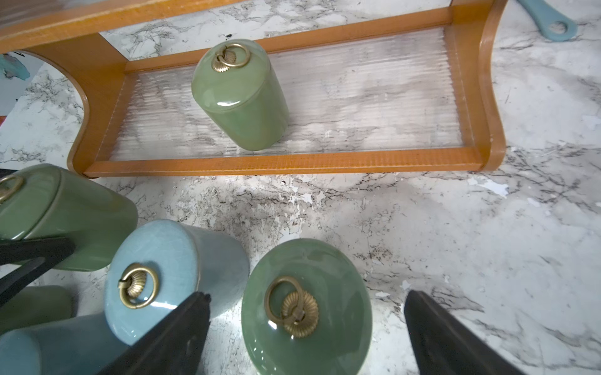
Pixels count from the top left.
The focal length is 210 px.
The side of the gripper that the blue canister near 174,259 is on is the left.
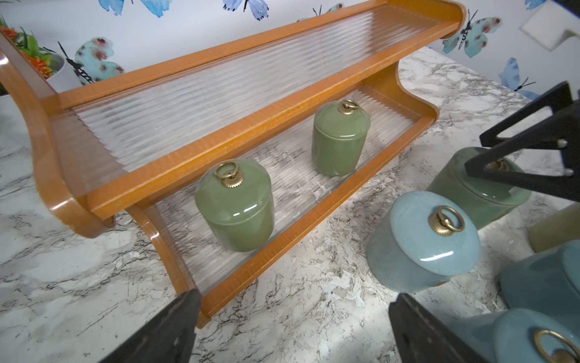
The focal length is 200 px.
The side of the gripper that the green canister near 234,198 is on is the left.
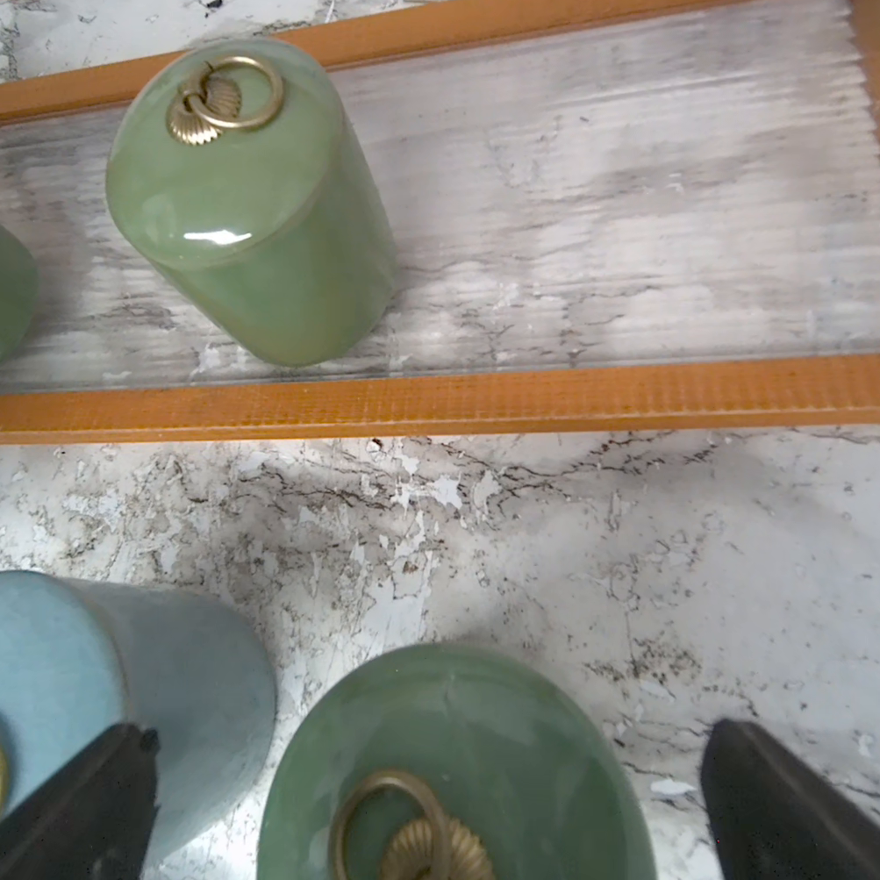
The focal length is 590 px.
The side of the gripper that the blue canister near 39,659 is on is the left.
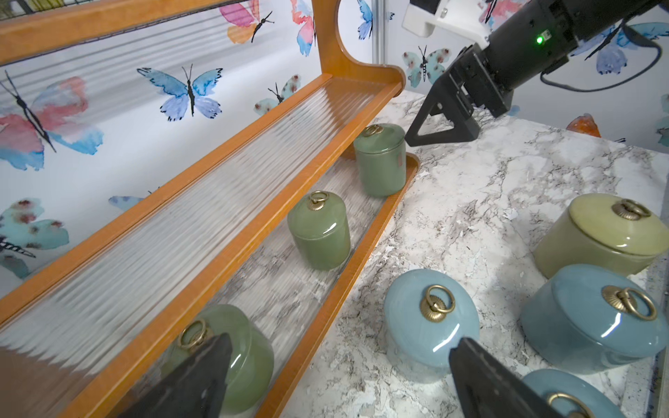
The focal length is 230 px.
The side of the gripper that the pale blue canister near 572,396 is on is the right.
